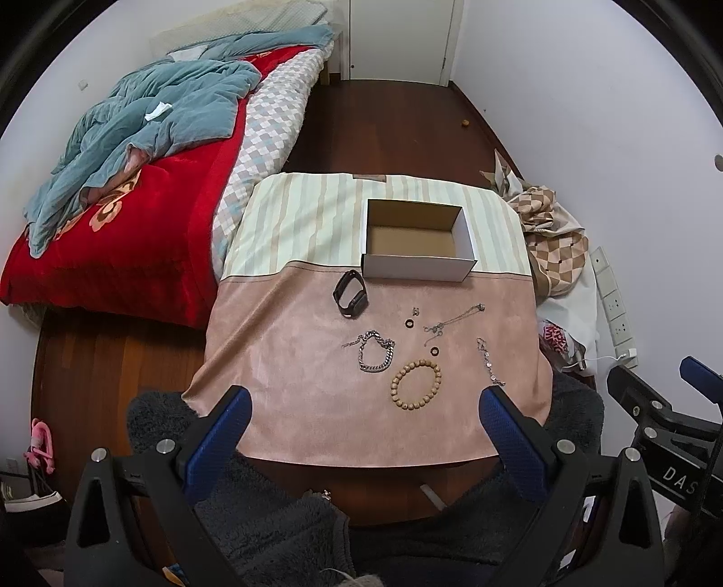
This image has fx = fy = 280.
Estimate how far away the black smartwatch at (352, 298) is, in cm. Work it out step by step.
Physical size ≈ 7.1 cm
Edge pixels: (342, 275), (359, 314)
Size in pixels = √((359 − 342)² + (314 − 275)²) = 43 px
Distance from the camera = focal length × physical size / size in pixels = 280 × 7.1 / 43 = 46.2 cm
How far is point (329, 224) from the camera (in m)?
0.495
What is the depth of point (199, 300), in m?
0.556
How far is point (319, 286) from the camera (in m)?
0.455
